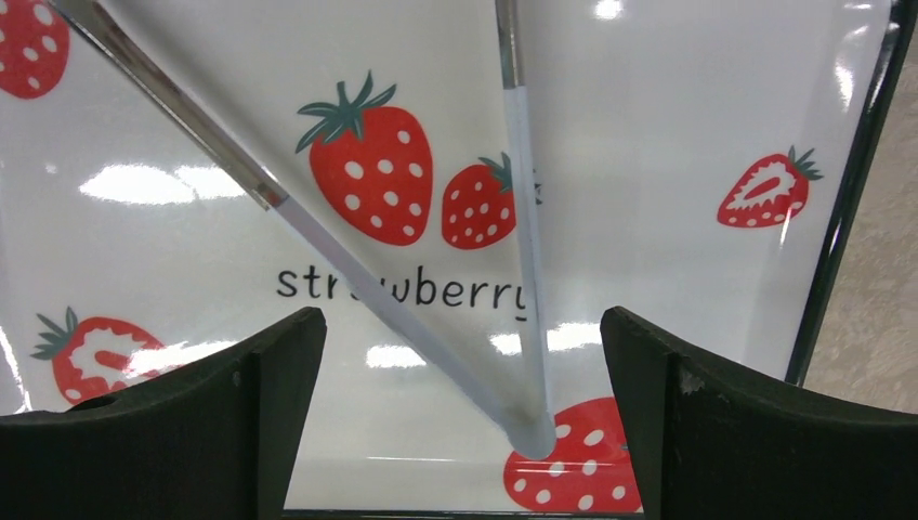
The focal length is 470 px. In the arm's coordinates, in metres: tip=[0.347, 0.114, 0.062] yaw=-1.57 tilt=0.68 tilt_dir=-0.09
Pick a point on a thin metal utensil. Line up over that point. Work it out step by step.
Thin metal utensil: pixel (106, 40)
Spot straight below the gripper: (456, 279)
Gap right in the image ≈ -0.122 m
Gap up in the image ≈ 0.091 m
Image right, in the arm's axes = (cos(yaw), sin(yaw)) = (cos(-1.57), sin(-1.57)) = (0.001, -1.000)
Image up, in the arm's axes = (-sin(yaw), cos(yaw)) = (1.000, 0.001)
Move = gap right · image right + gap up · image up = -0.122 · (0.001, -1.000) + 0.091 · (1.000, 0.001) = (0.091, 0.122) m
Target = tip + move = (0.347, 0.114) + (0.091, 0.122) = (0.438, 0.236) m
Length of the move = √(0.091² + 0.122²) = 0.152 m
Lined up before the move (within 0.02 m)? 0.152 ≥ 0.02, so no
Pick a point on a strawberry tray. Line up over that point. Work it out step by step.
Strawberry tray: pixel (709, 103)
Spot straight below the gripper: (456, 279)
Gap right in the image ≈ 0.103 m
Gap up in the image ≈ 0.071 m
Image right, in the arm's axes = (cos(yaw), sin(yaw)) = (cos(-1.57), sin(-1.57)) = (0.001, -1.000)
Image up, in the arm's axes = (-sin(yaw), cos(yaw)) = (1.000, 0.001)
Move = gap right · image right + gap up · image up = 0.103 · (0.001, -1.000) + 0.071 · (1.000, 0.001) = (0.071, -0.103) m
Target = tip + move = (0.347, 0.114) + (0.071, -0.103) = (0.418, 0.011) m
Length of the move = √(0.071² + (-0.103)²) = 0.125 m
Lined up before the move (within 0.02 m)? 0.125 ≥ 0.02, so no
